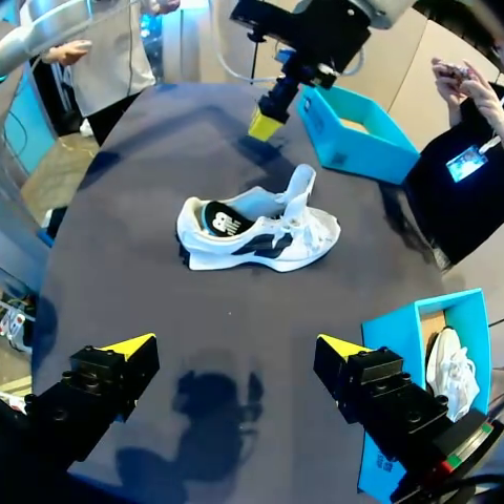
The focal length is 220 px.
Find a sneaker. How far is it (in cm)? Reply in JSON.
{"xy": [254, 236], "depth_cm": 31.3}
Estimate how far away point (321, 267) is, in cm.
39.8
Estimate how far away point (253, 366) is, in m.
0.31
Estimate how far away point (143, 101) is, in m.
0.66
